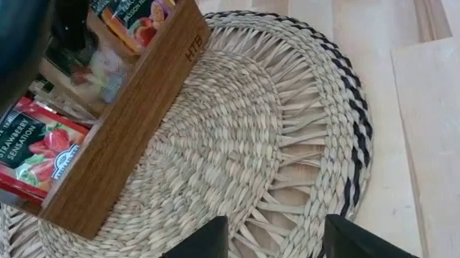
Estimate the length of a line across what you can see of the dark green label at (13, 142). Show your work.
Actual size ≈ 4.0 cm
Opposite edges: (1, 162), (30, 117)
Apparent size = √((30 − 1)² + (162 − 117)²) = 54 px
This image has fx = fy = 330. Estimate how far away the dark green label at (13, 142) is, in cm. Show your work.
Distance from the camera = focal length × actual size / apparent size = 330 × 4.0 / 54 = 24.4 cm
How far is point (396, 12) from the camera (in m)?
0.273
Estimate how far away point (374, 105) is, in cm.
23.4
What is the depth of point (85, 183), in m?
0.244
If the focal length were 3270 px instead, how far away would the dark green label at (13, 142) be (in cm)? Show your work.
Distance from the camera = focal length × actual size / apparent size = 3270 × 4.0 / 54 = 242.2 cm
